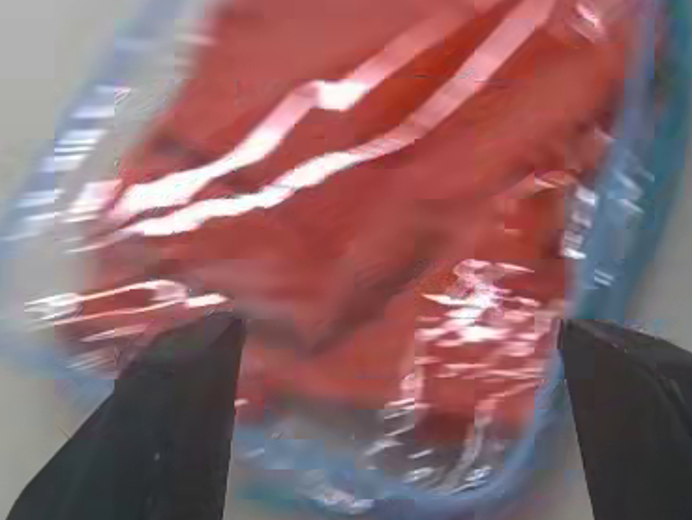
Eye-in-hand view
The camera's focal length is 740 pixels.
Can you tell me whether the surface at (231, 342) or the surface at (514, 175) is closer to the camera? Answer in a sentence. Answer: The surface at (231, 342) is in front.
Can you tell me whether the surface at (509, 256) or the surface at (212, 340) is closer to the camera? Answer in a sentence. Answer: The surface at (212, 340) is in front.
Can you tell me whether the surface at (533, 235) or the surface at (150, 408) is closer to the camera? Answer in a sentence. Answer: The surface at (150, 408) is in front.
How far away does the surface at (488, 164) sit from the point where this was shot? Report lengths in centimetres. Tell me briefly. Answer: Close to 24.7 cm.
